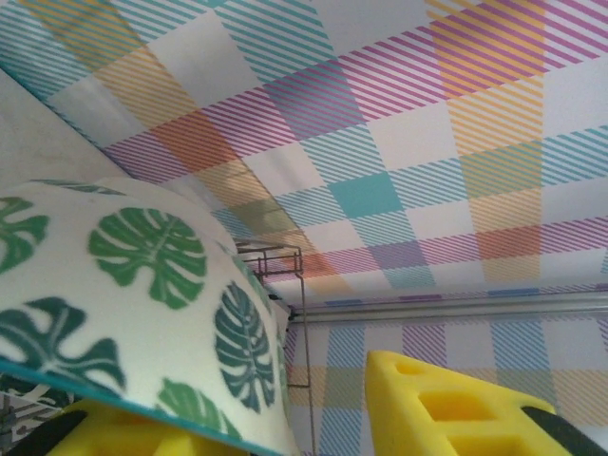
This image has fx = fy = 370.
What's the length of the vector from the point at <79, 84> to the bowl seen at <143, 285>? Roughly 46.7 centimeters.
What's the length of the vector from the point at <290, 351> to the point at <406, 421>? Roughly 88.6 centimeters.
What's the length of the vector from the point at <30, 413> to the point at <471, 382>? Roughly 44.9 centimeters.
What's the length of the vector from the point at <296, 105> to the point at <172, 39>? Roughly 14.3 centimeters.
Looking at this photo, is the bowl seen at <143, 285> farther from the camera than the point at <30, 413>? No.
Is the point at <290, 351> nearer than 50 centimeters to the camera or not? No.
